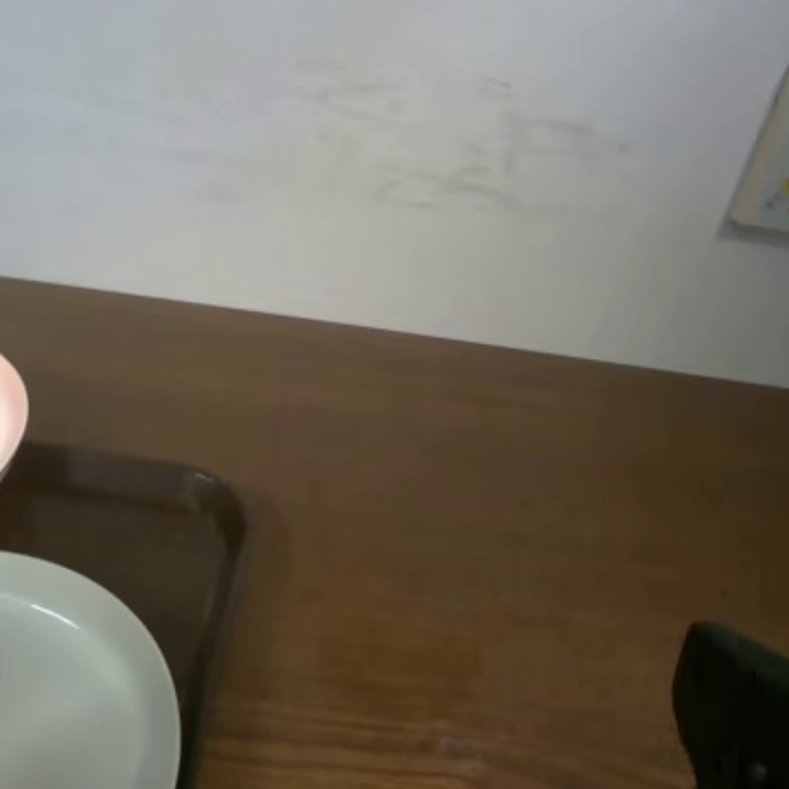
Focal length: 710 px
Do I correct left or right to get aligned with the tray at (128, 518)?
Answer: left
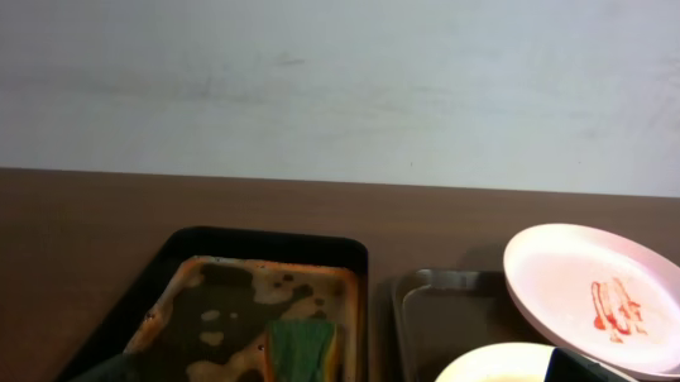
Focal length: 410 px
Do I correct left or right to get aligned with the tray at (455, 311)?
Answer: right
